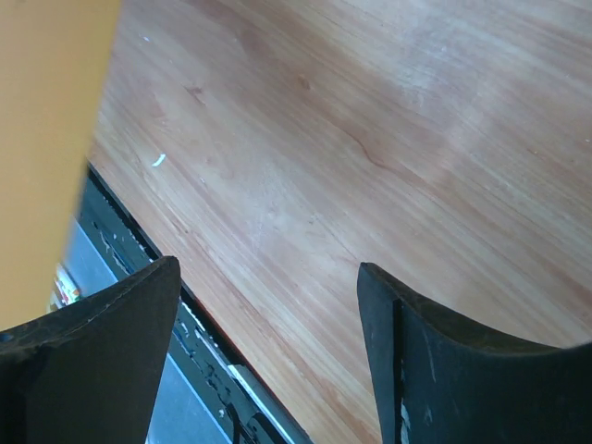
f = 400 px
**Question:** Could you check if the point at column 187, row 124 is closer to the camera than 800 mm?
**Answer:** Yes.

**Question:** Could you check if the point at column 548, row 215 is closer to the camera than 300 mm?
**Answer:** Yes.

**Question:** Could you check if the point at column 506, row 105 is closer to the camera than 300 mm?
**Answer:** Yes.

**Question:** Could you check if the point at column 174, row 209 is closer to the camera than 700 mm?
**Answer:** Yes.

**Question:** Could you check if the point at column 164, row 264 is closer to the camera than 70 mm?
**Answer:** No.

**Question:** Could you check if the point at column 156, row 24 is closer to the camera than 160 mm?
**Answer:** No.

